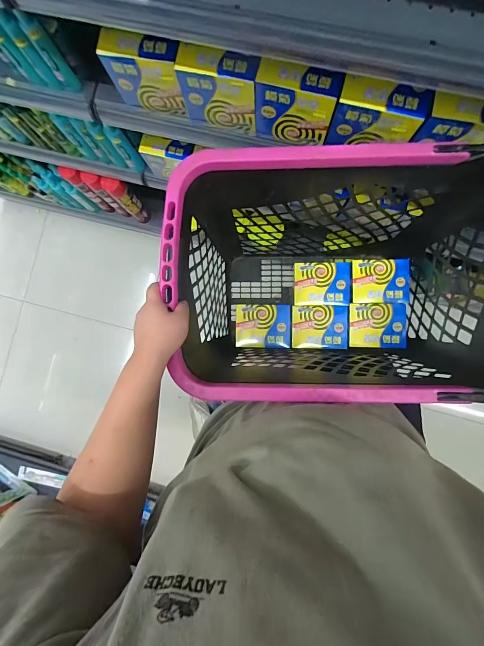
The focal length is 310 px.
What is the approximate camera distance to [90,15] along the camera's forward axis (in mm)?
473

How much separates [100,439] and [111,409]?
34 millimetres

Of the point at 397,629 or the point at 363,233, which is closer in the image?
the point at 397,629

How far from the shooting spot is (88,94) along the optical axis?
63.5 cm

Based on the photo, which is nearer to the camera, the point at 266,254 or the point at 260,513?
the point at 260,513

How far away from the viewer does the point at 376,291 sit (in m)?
0.745

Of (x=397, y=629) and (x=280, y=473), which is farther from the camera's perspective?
(x=280, y=473)

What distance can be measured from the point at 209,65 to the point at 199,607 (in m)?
0.646

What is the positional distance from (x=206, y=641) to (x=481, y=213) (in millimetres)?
674

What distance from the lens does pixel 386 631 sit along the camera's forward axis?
15.5 cm

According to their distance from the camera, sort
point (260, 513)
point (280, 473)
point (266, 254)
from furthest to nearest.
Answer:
point (266, 254)
point (280, 473)
point (260, 513)

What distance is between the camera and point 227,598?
16.7 centimetres

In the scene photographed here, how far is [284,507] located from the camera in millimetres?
230

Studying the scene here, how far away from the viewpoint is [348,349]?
0.751 m

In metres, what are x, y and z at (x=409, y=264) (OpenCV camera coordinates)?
(0.396, -0.137, 0.740)

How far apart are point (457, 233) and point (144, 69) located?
0.634 metres

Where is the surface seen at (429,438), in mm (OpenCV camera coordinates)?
(583, 359, 972)

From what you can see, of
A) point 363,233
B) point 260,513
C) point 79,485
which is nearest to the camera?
point 260,513

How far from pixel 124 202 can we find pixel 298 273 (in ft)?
2.269

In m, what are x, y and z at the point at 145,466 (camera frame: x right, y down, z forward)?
(-0.116, 0.173, 0.378)

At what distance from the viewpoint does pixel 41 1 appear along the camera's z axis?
0.449 m

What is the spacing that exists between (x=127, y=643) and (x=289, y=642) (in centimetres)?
7.8

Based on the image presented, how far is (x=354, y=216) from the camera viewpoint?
0.655m
